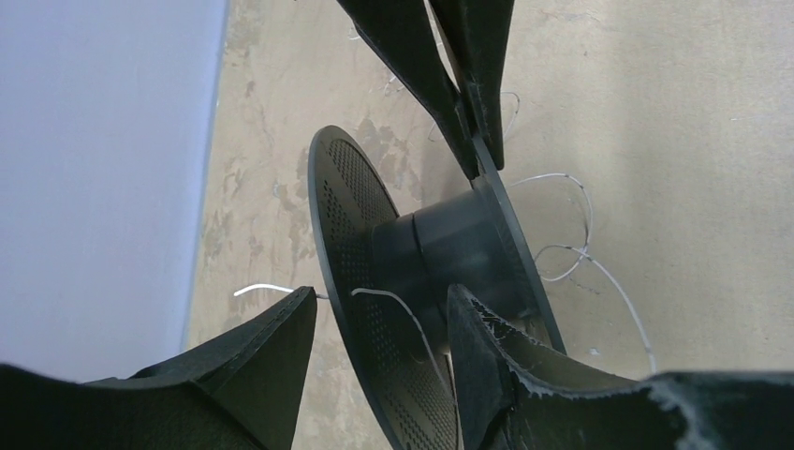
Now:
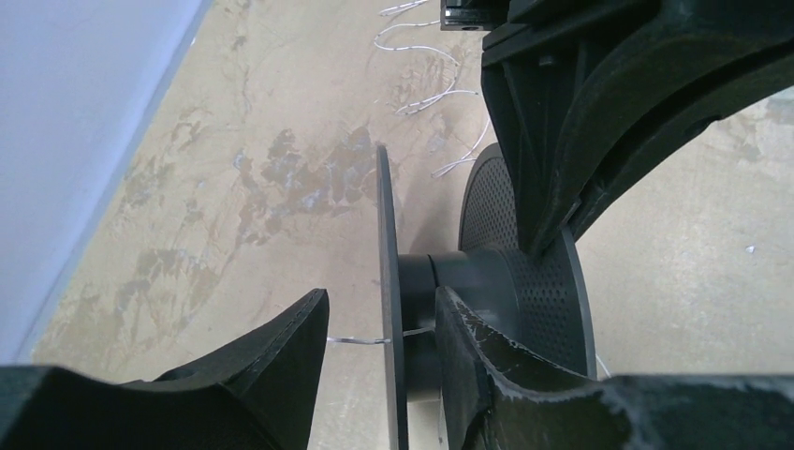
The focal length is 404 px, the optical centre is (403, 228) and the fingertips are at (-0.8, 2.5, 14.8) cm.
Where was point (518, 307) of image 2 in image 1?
[500, 236]
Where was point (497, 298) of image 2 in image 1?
[479, 235]
